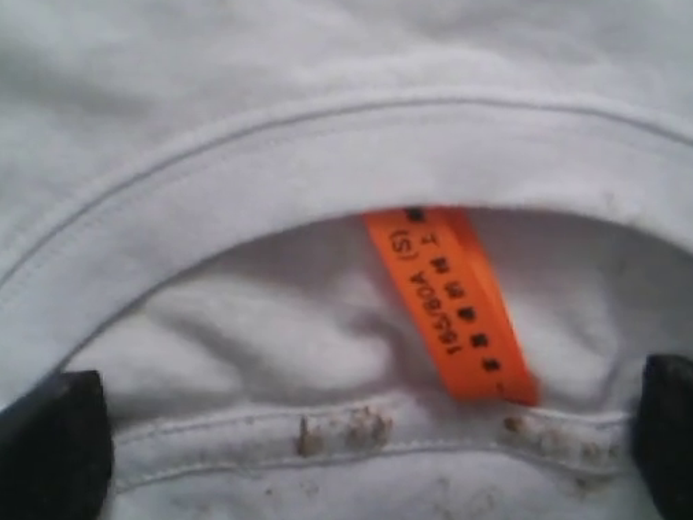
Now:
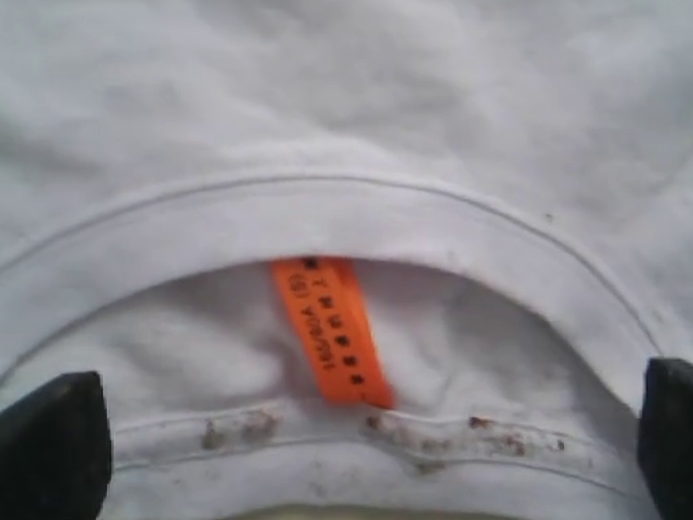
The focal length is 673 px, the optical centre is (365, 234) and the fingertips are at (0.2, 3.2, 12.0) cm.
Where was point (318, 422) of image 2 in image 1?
[442, 424]
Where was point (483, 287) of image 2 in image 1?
[659, 241]
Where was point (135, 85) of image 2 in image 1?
out of view
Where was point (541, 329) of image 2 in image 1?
out of view
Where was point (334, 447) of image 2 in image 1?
[463, 459]
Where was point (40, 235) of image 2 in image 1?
[88, 193]
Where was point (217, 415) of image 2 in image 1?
[313, 411]
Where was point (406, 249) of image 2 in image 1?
[545, 192]
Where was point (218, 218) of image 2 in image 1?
[293, 163]
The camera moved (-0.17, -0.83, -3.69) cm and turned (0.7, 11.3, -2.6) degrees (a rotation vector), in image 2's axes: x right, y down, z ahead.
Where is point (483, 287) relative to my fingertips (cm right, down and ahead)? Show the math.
Match in image 1: (659, 241)
Lens distortion: small
Without the rotation = (659, 241) rotated by (-0.7, -11.3, 2.6) degrees = (511, 258)
Disparity in y = 258 - 287 = -29 px
Pixels from centre = 258 - 234 = 24 px
Depth = (focal length · move down - pixels from centre · move ahead) / disparity = (673 · (-0.83) - 24 · (-3.69)) / (-29) = (-558.59 - (-88.56)) / (-29) = -470.03 / (-29) = 16.2 cm
Right of the camera = (x - centre x) · depth / focal length = (483 - 365) · 16.2 / 673 = 2.8 cm
Down from the camera = (y - centre y) · depth / focal length = (287 - 234) · 16.2 / 673 = 1.3 cm
From the fingertips = (right, down, depth) - fingertips = (2.8, 1.3, 16.2) - (0.2, 3.2, 12.0) = (2.6, -1.9, 4.2) cm
Would closing now pinch that exact spot? no
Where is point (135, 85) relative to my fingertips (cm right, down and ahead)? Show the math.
Match in image 1: out of view, so can't triangulate
Estimated depth ≈ 14.1 cm
Right of the camera = (x - centre x) · depth / focal length = (135 - 365) · 14.1 / 673 = -4.8 cm
Down from the camera = (y - centre y) · depth / focal length = (85 - 234) · 14.1 / 673 = -3.1 cm
From the fingertips = (right, down, depth) - fingertips = (-4.8, -3.1, 14.1) - (0.2, 3.2, 12.0) = (-5.0, -6.3, 2.1) cm
Would closing now pinch that exact spot? no
